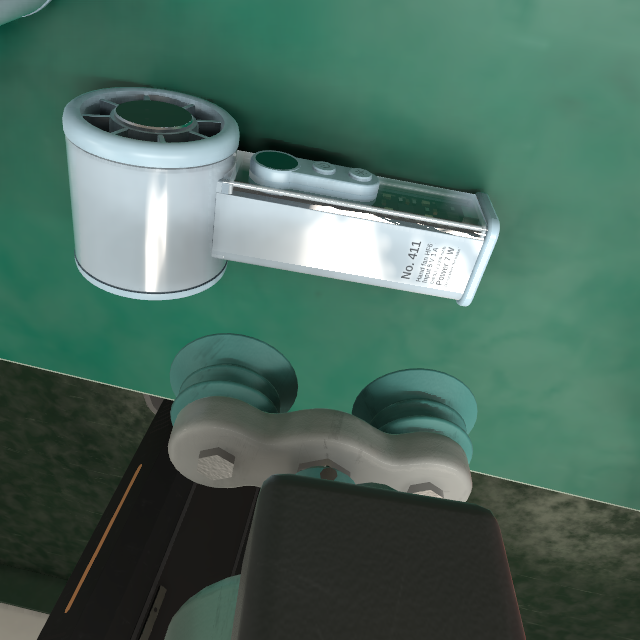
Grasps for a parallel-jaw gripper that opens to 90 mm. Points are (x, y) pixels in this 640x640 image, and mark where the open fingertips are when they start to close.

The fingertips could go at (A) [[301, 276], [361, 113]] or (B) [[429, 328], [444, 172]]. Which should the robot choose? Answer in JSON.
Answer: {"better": "A", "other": "off_balance"}

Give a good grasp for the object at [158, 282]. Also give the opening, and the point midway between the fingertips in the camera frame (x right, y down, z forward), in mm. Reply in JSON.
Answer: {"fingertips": [[209, 85], [230, 295]], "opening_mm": 87, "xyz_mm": [-38, -46, 229]}

